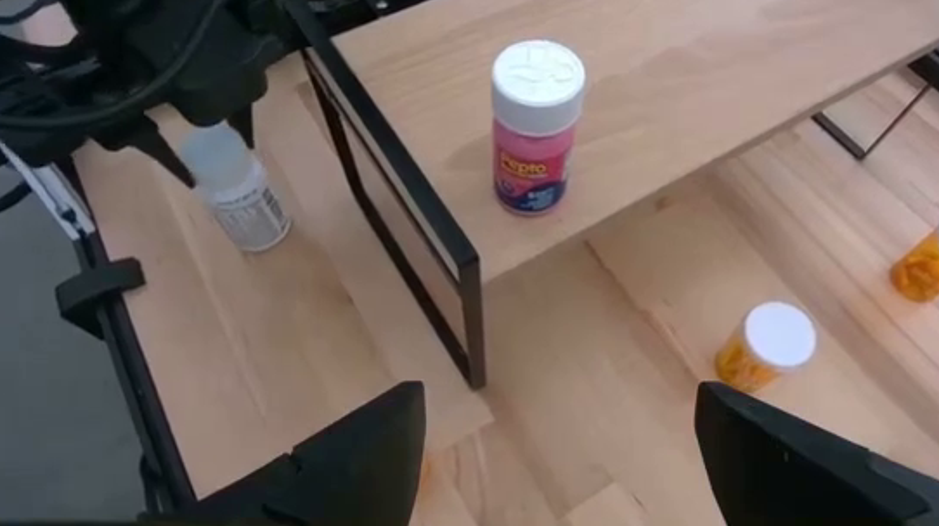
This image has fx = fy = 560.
Measuring each object's horizontal distance from the right edge of the image, which is farther, the white-capped bottle @ (219, 158) or the pink bottle @ (539, 68)?
Answer: The white-capped bottle.
After a horizontal flip of this photo, the gripper would be on which side of the white-capped bottle @ (219, 158): right or left?
Answer: Left.
